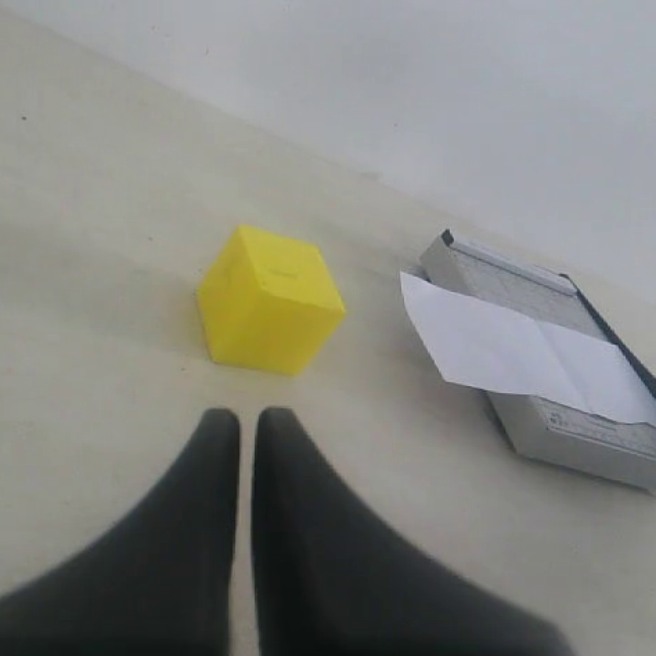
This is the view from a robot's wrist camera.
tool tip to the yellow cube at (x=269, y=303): 247 mm
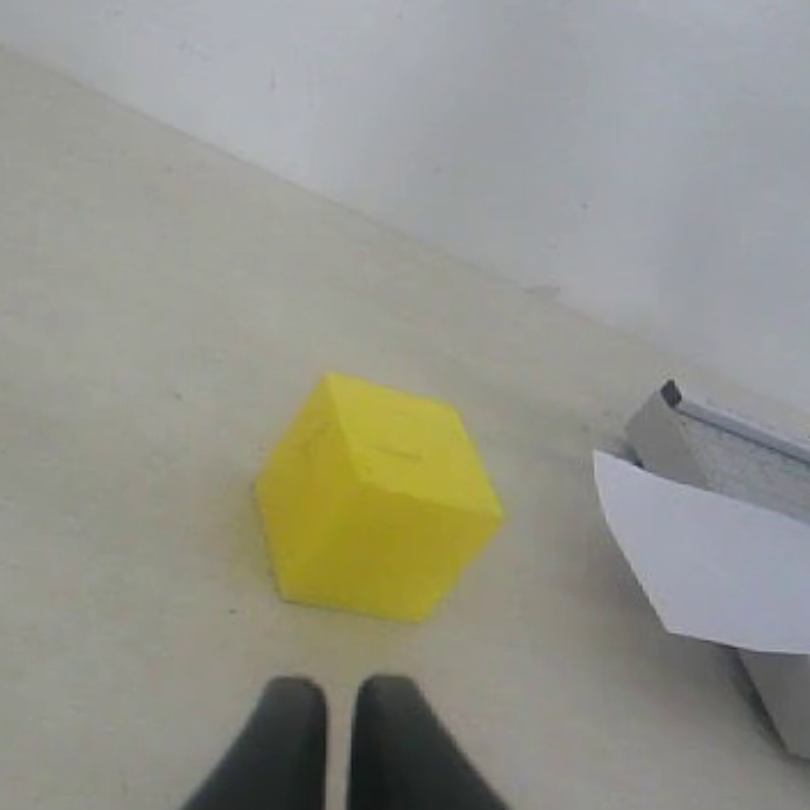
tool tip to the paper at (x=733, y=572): 418 mm
